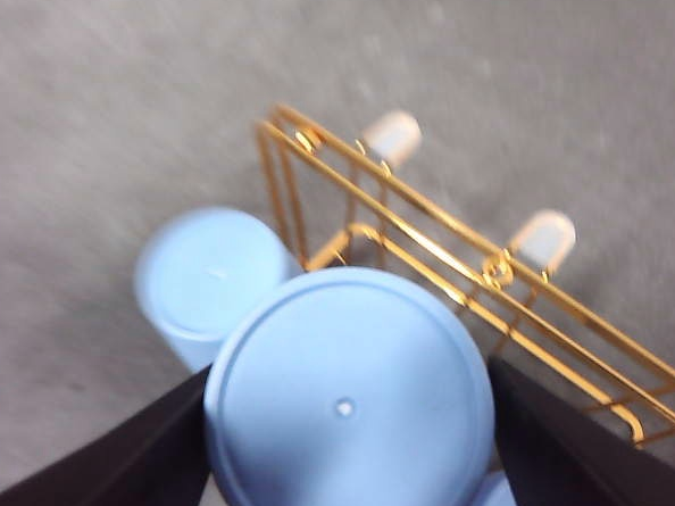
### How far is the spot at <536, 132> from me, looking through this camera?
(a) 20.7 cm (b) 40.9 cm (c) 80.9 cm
b

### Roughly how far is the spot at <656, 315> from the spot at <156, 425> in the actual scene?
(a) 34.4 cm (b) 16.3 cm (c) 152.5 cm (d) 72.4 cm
a

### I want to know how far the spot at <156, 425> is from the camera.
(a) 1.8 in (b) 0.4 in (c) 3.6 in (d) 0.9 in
c

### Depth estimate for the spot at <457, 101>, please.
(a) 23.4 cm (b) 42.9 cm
b

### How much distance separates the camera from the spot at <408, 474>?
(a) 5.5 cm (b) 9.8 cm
b

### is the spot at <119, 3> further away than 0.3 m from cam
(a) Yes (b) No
a

